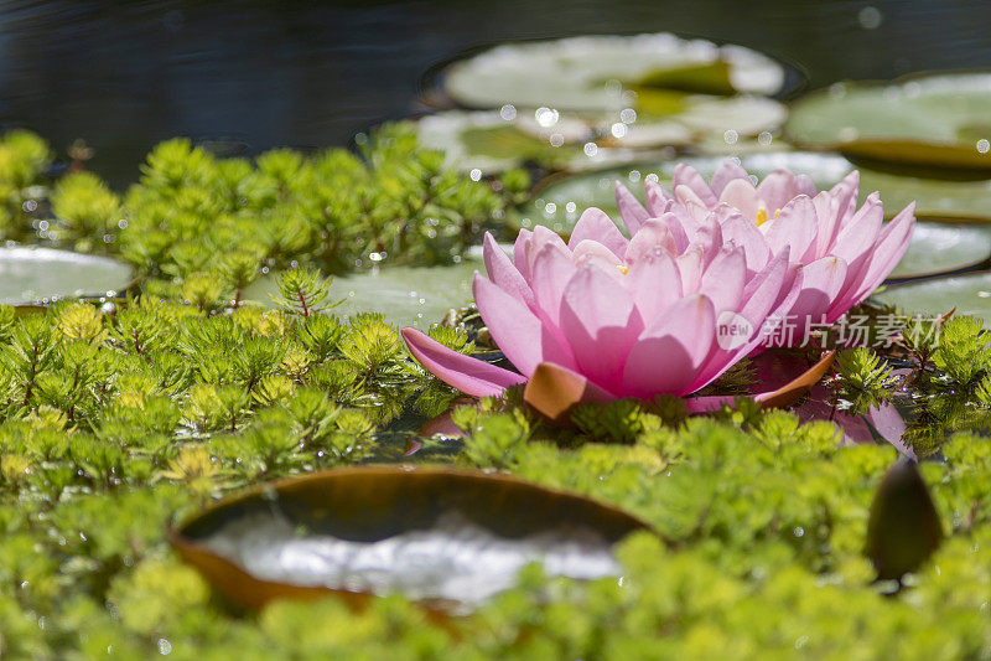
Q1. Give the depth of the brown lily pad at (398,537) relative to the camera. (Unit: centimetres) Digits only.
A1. 43.9

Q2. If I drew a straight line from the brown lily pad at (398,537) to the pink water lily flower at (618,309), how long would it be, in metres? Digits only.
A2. 0.116

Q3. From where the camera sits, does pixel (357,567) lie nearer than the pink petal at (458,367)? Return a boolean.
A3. True

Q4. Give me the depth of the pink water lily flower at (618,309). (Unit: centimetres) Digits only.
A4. 50.4

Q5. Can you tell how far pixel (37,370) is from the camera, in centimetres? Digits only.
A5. 53.8

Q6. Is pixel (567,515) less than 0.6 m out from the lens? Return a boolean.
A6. True

